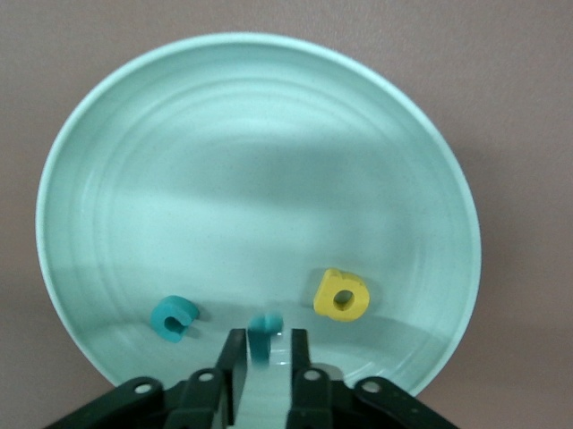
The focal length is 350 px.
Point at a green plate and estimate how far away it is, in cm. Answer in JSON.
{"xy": [260, 143], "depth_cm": 15.7}
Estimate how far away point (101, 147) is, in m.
0.151
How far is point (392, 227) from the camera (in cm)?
16.2
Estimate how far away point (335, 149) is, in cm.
15.5
